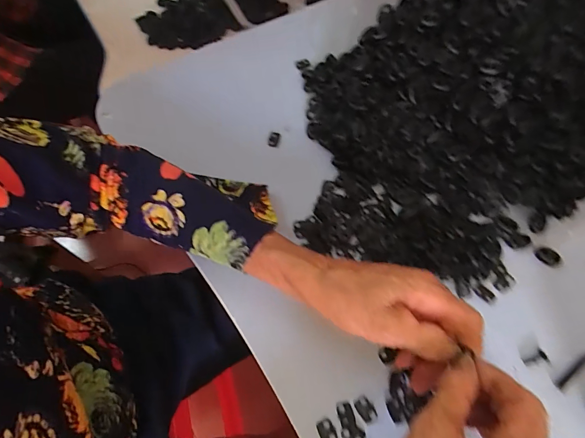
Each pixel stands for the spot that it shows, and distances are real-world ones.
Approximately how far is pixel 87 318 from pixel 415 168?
37.3 centimetres

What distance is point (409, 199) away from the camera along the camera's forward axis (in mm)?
367

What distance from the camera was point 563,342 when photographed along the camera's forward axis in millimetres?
316

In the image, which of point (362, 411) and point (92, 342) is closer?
point (362, 411)

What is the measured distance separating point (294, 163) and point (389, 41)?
15.7cm

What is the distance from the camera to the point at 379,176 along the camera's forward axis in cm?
38.0

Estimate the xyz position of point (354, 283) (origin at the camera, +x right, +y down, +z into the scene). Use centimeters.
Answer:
(4.2, 4.5, 25.4)

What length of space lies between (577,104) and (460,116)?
9.7cm

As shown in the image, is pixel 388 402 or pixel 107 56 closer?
pixel 388 402

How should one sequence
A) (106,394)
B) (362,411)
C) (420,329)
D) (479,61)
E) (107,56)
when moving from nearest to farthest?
(420,329) → (362,411) → (106,394) → (479,61) → (107,56)

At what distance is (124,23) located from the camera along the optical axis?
604mm

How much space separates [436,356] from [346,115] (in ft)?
0.82

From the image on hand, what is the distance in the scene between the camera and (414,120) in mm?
374

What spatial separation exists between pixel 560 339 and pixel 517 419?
155mm

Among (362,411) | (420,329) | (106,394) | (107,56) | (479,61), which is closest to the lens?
(420,329)

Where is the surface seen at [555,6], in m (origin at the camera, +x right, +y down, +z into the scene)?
(0.233, -0.188, 0.342)

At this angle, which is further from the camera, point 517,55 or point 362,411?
point 517,55

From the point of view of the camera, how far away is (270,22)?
49.6cm

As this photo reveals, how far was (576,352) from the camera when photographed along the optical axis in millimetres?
312

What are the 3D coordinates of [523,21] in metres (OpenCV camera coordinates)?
(0.211, -0.181, 0.352)

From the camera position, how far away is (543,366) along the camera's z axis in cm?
30.6

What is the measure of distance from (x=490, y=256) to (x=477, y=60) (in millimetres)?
188

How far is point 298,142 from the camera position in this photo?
40.9 centimetres
